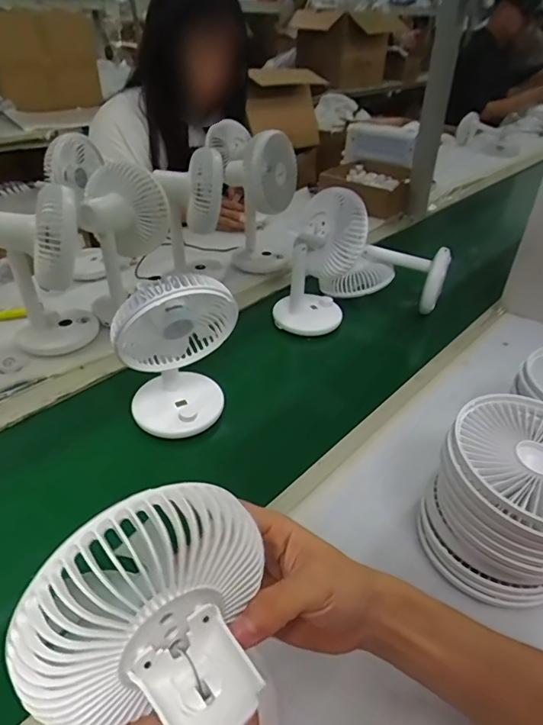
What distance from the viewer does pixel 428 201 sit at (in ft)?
4.058

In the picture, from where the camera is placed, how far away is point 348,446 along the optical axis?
1.839 feet

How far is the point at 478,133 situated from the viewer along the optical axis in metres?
1.772

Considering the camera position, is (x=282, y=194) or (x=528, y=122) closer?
(x=282, y=194)

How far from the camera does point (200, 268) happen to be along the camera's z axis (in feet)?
2.812

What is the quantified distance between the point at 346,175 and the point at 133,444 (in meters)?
0.988

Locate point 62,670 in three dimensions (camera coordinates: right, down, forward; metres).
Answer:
(-0.093, 0.137, 0.212)

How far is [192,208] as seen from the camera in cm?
76.8

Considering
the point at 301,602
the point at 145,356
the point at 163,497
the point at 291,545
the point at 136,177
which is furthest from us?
the point at 136,177

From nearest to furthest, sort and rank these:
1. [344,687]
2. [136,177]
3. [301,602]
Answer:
[301,602], [344,687], [136,177]

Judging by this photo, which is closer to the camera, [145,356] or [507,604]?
[507,604]

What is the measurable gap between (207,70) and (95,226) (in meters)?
0.600

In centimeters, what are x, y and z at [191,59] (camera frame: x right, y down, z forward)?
(-17.1, -64.2, 100.9)

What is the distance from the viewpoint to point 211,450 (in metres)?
0.608

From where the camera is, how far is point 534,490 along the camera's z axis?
0.368 metres

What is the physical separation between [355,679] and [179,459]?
319 mm

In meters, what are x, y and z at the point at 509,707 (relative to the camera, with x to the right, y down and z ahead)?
(0.147, 0.213, 0.294)

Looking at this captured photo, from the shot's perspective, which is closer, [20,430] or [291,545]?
[291,545]

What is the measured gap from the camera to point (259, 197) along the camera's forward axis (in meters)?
0.807

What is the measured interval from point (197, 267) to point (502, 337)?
52.3cm

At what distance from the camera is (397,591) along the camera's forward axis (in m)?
0.311

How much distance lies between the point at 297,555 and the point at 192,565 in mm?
86

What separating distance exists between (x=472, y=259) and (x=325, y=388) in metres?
0.532
